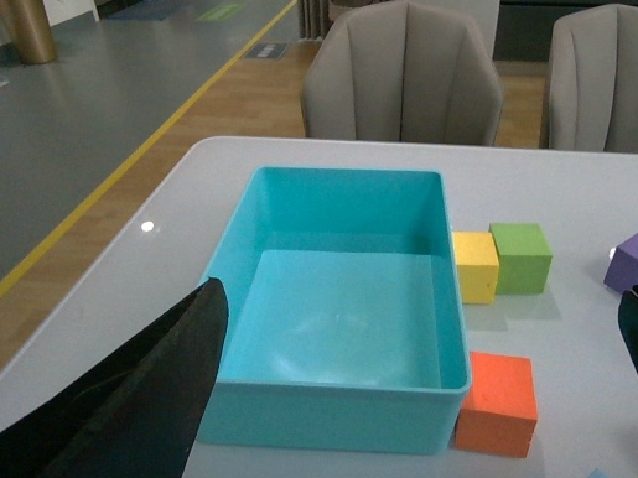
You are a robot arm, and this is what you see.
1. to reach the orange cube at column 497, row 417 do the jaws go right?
Yep
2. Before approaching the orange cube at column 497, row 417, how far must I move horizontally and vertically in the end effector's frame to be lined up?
It's 9.1 centimetres to the right and 28.9 centimetres down in the gripper's frame.
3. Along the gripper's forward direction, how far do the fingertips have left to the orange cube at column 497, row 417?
17.9 centimetres from the fingertips.
